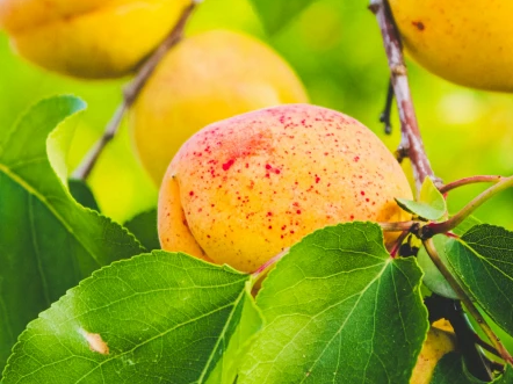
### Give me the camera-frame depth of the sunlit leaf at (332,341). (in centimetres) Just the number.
22.6

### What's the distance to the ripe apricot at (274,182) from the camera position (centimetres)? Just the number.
23.9

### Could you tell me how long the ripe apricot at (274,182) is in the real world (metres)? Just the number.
0.043

